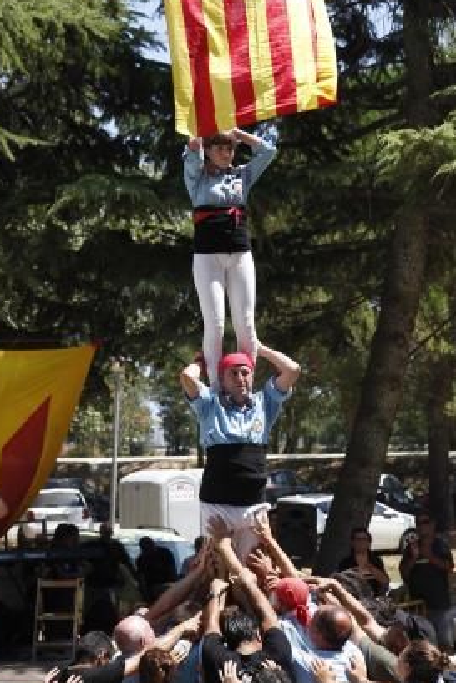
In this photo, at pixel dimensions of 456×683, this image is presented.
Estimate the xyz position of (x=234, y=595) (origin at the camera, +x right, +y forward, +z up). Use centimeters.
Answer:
(3, 697, -129)

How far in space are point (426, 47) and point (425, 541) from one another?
5.57 metres

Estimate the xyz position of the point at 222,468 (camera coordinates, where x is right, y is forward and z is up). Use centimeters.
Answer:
(-3, 791, -73)

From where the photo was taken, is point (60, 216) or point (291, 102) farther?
point (60, 216)

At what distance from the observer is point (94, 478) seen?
41.6 m

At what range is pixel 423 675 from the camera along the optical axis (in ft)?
18.8

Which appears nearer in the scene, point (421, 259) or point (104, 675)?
point (104, 675)

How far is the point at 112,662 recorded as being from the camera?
19.7 ft

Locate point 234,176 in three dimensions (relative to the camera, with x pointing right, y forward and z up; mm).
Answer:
(42, 8770, 1053)

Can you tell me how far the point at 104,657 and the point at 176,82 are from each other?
15.0ft

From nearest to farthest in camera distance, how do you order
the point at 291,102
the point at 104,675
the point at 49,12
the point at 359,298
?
the point at 104,675 → the point at 291,102 → the point at 49,12 → the point at 359,298

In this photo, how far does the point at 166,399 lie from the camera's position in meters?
59.5

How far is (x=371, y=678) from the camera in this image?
21.2ft

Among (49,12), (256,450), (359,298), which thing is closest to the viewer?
(256,450)

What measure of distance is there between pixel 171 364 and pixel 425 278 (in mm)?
3434

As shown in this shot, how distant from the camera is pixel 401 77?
1646 cm

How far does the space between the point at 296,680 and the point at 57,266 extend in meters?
8.89

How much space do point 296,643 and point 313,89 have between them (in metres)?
4.74

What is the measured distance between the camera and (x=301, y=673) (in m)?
6.13

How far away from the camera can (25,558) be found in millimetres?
14912

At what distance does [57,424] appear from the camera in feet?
49.2

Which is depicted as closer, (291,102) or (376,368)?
(291,102)

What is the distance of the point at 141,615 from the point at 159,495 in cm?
2112
